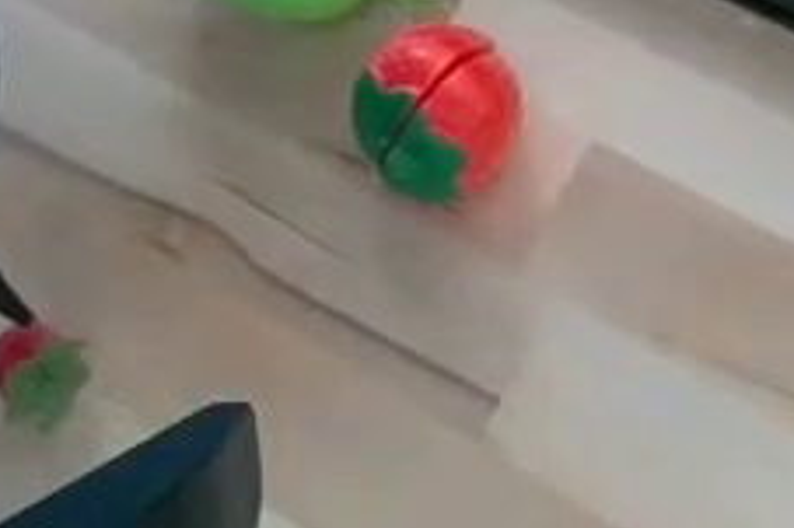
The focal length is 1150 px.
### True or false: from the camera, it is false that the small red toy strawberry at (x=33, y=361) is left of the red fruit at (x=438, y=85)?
False

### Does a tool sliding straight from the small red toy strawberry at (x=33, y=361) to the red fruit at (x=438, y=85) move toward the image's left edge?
No

